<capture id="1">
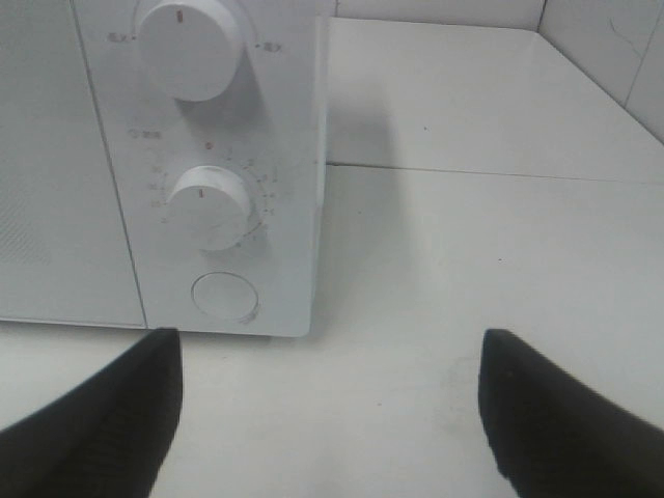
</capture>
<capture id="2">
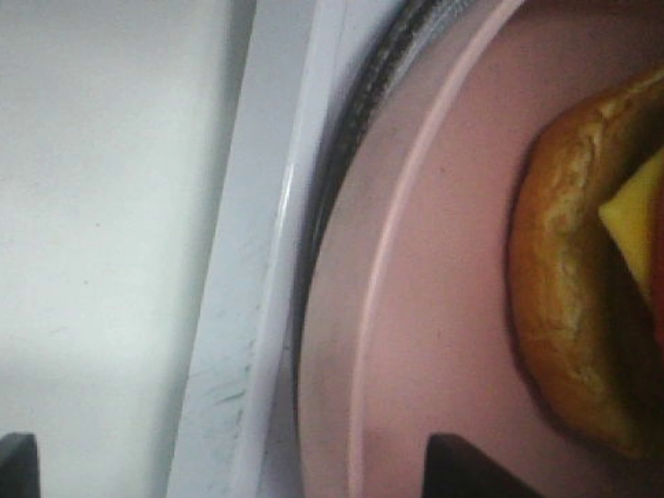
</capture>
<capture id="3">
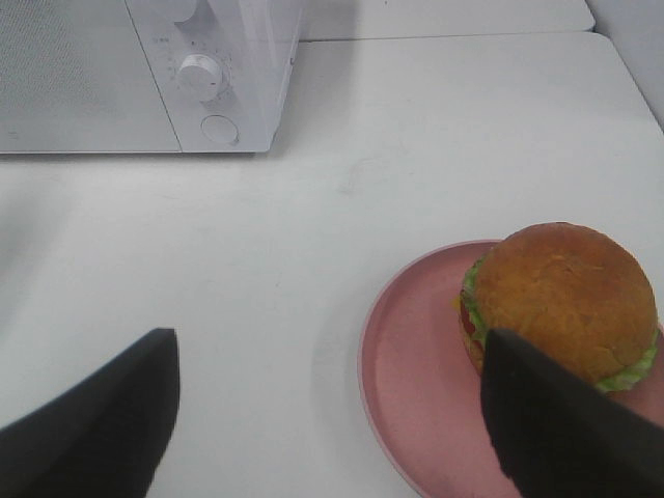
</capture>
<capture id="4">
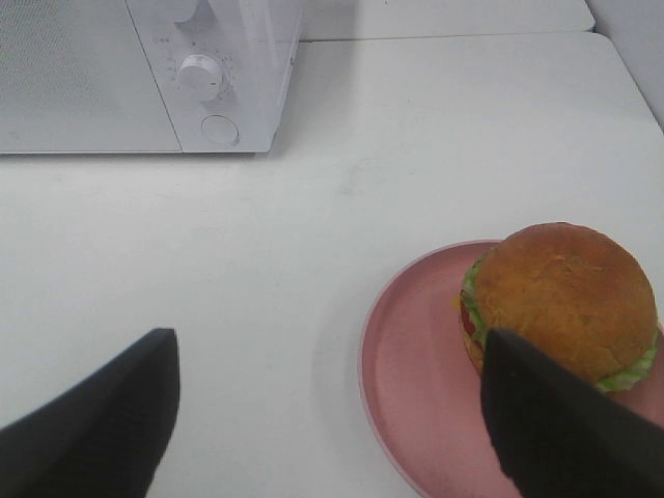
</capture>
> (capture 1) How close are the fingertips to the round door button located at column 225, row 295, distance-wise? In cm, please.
17.0 cm.
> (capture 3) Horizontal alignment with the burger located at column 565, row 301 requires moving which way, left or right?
Right.
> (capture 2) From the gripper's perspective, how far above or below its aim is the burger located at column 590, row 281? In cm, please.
Up 1.8 cm.
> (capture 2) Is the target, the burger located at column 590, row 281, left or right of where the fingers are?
Right.
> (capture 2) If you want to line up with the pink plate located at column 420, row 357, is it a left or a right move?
Right.
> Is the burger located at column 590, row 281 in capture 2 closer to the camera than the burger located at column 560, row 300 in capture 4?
Yes.
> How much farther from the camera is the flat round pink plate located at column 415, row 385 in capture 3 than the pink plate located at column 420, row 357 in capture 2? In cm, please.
19.0 cm.
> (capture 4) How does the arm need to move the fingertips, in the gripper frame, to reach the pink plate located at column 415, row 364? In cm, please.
Right 6.4 cm; down 15.2 cm; forward 21.1 cm.
